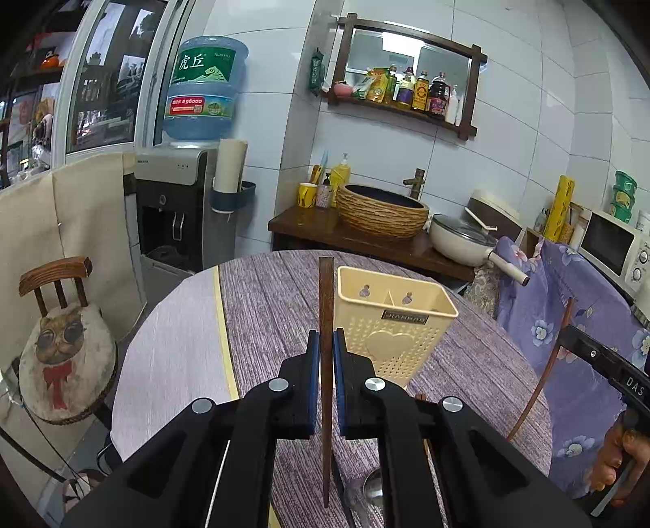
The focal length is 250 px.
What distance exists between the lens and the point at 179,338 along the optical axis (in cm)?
32.6

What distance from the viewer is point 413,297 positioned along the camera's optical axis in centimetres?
31.7

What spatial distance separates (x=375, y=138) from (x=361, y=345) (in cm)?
110.1

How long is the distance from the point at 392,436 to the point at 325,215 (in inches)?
40.69

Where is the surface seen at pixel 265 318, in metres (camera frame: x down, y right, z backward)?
(0.079, -0.105, -0.415)

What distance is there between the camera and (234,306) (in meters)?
0.421

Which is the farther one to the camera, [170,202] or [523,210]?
[523,210]

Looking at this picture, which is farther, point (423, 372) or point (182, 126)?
point (182, 126)

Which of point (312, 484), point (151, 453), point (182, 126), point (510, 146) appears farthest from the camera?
point (510, 146)

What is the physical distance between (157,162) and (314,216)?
0.647 m

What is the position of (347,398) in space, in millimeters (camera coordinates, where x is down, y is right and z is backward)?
(41, 7, -74)

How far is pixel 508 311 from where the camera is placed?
0.720 metres

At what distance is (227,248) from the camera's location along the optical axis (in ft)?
3.109

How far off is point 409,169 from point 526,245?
808 millimetres

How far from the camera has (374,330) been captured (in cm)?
26.4

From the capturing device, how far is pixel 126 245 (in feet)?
2.337

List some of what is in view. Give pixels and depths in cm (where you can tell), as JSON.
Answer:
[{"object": "dark wooden chopstick", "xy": [326, 292]}, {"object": "cream plastic utensil holder", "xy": [392, 325], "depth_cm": 25.9}, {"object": "cushioned wooden chair", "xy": [61, 349]}, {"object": "bare pale strip", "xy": [174, 357], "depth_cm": 29.5}, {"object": "pan", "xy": [463, 241], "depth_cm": 76.5}, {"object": "water dispenser", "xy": [178, 211]}]

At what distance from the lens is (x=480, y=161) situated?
996mm
